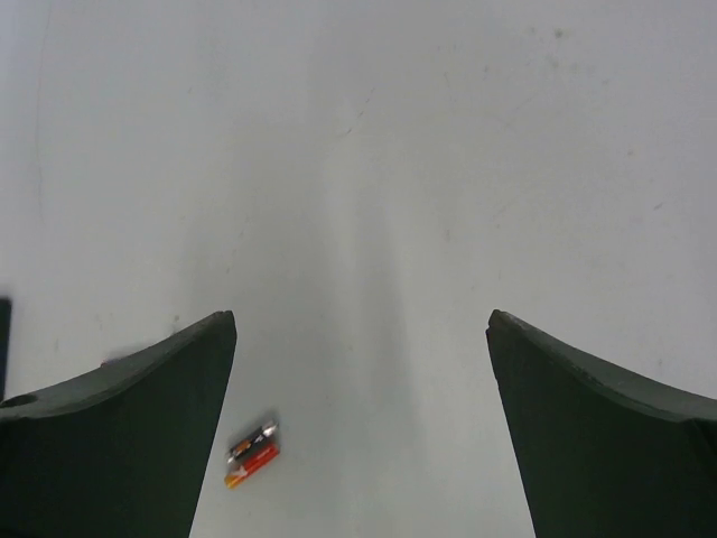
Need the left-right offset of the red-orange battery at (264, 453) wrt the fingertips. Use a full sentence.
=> The lateral offset of the red-orange battery at (264, 453) from the gripper fingertips is 0.069 meters to the left.
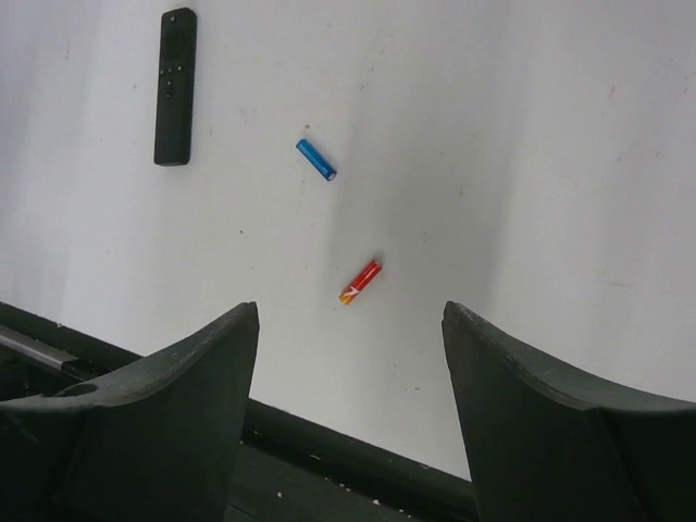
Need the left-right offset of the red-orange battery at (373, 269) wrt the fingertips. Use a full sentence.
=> The lateral offset of the red-orange battery at (373, 269) from the gripper fingertips is 0.017 meters to the right.
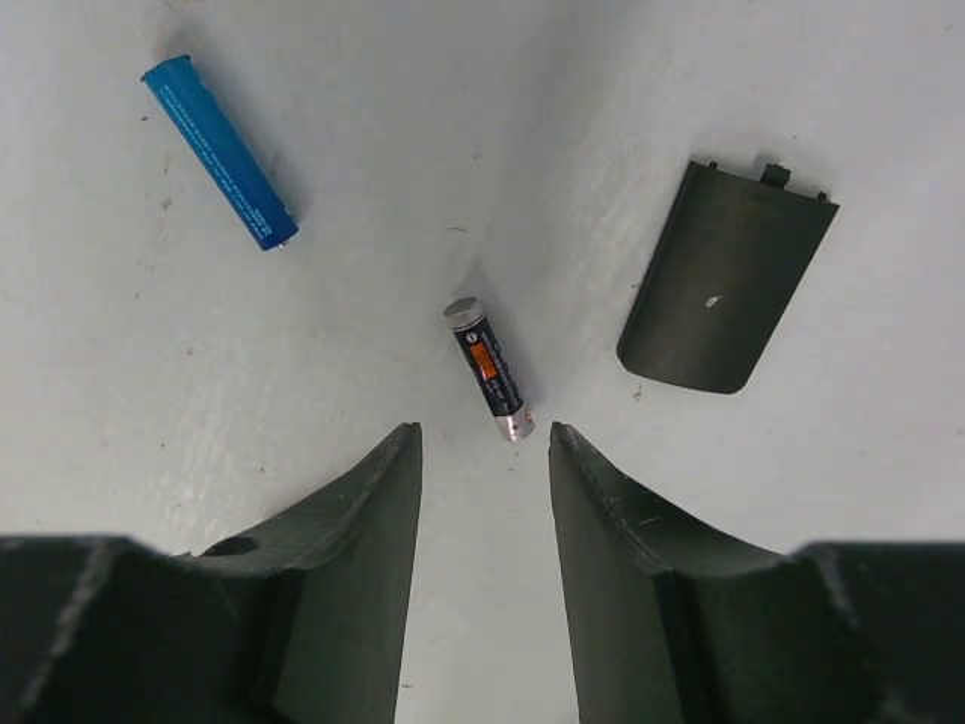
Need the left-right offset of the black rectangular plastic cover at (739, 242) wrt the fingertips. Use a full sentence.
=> The lateral offset of the black rectangular plastic cover at (739, 242) from the gripper fingertips is 0.062 meters to the right.
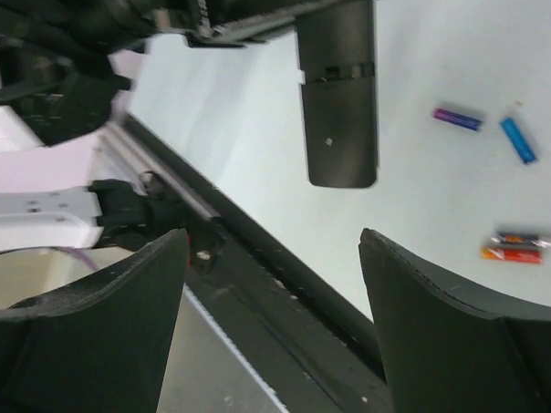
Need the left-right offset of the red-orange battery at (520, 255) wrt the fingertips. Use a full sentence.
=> The lateral offset of the red-orange battery at (520, 255) from the gripper fingertips is 0.202 meters to the right.
